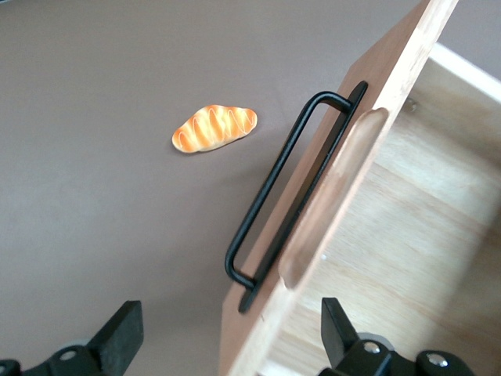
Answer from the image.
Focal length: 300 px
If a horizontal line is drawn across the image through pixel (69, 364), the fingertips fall above it.
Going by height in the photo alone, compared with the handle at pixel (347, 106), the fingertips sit lower.
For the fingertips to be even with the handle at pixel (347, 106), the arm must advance 8.4 cm.
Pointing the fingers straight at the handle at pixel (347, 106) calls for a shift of 8.4 cm to the right and 10.5 cm up.
